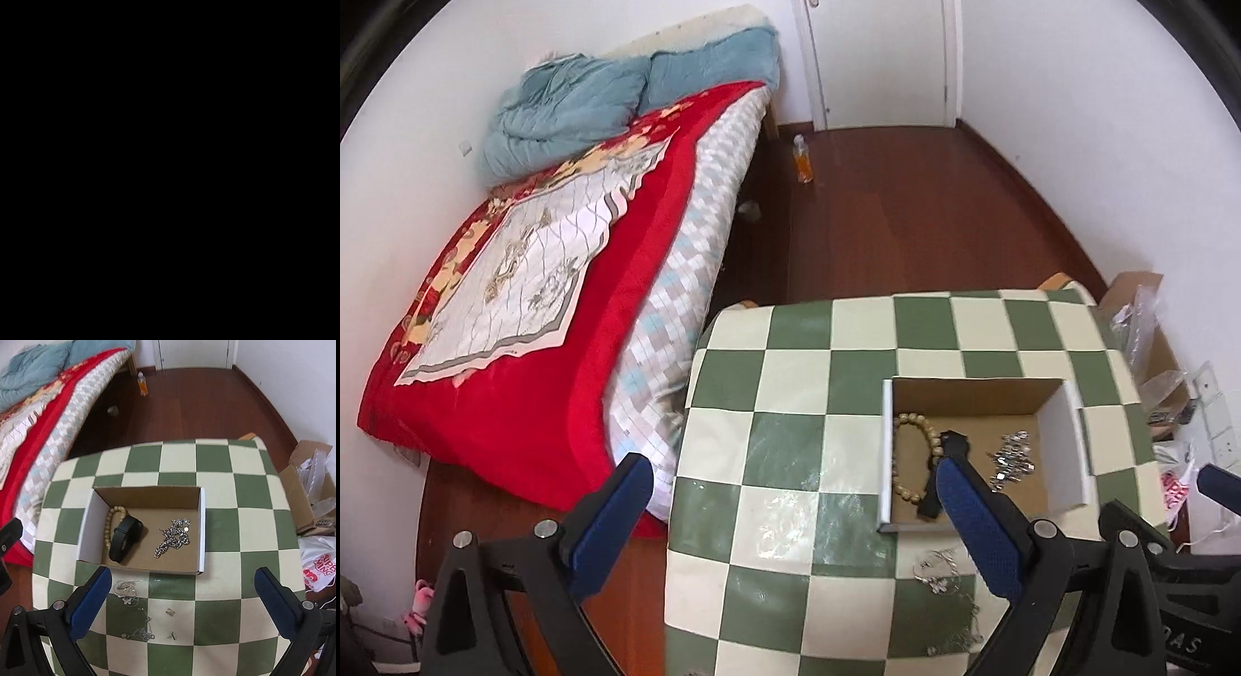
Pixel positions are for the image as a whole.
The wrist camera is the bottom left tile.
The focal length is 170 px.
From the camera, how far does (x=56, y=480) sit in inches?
14.69

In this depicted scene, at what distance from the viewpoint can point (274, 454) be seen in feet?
2.824

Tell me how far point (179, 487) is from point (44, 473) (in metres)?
0.418

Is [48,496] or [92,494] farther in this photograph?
[48,496]

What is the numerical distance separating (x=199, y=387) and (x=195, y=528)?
1.492 meters

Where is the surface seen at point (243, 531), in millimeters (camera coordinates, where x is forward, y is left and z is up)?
(268, -127, -38)

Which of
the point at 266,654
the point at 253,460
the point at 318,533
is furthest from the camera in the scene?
the point at 318,533

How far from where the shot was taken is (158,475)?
334 mm

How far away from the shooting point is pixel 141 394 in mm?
1260

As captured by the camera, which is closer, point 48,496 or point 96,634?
point 96,634

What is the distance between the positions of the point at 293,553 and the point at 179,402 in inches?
50.84

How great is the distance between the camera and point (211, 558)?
0.841ft

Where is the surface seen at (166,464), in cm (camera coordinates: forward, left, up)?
(34.3, 0.4, 8.9)

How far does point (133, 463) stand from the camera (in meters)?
0.355

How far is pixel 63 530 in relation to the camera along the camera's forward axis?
310 millimetres

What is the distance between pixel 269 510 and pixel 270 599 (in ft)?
0.808

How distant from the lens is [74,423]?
51.9cm
